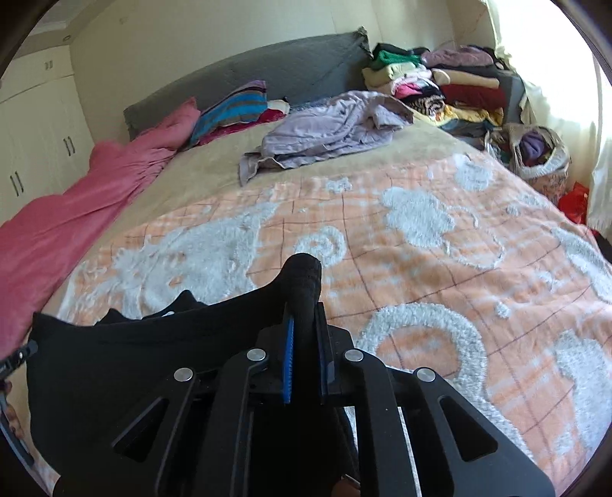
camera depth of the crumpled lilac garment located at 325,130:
54 cm
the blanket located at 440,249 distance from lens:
22 cm
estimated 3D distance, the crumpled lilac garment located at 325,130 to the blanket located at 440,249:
45 cm
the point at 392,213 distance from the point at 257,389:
27 cm
